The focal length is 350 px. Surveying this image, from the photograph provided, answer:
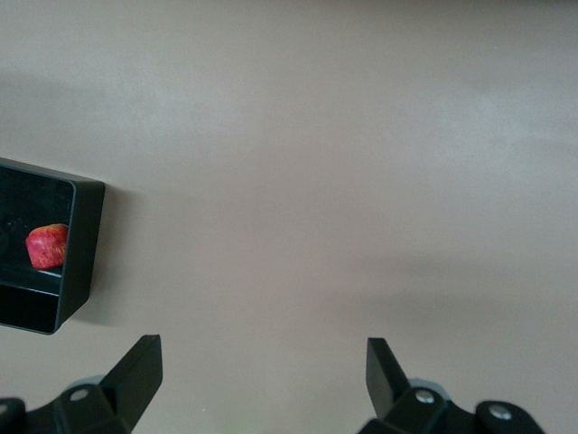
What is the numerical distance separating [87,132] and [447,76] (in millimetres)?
604

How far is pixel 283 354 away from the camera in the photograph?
2.109 ft

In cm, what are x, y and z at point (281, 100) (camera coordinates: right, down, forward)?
(-1.6, -19.3, 57.3)

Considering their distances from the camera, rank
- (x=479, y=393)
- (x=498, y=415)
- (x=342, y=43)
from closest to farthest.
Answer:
(x=498, y=415)
(x=342, y=43)
(x=479, y=393)

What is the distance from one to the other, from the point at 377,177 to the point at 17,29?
627 mm

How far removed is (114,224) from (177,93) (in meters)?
0.249

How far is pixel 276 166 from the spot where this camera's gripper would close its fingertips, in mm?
450

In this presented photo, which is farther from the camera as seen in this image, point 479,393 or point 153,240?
point 479,393

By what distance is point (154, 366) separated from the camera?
145 millimetres

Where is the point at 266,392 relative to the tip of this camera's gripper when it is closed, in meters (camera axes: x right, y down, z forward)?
(-0.035, 0.269, 0.491)

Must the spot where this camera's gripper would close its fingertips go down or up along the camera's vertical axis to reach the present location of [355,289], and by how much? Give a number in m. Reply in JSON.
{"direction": "down", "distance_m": 0.067}

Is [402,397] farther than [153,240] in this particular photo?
No

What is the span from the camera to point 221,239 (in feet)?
1.996

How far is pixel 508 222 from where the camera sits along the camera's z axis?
1.989ft

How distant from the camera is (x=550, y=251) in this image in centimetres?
61.5

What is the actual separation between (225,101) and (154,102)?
4.58 inches

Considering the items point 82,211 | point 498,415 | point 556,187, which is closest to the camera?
point 498,415

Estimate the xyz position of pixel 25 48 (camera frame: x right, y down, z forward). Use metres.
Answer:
(-0.427, -0.273, 0.558)

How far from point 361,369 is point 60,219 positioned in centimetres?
59.9

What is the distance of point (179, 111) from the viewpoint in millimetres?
575

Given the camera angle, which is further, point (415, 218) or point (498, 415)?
point (415, 218)

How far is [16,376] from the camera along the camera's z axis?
2.125 ft

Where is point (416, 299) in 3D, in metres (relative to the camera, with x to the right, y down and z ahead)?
(0.226, 0.146, 0.627)

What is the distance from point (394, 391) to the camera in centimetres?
11.4

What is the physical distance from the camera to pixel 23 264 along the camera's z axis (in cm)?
60.4

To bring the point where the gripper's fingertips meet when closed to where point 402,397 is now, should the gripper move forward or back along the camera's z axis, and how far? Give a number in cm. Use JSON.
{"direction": "back", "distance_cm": 5.5}

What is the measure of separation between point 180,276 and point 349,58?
46.8cm
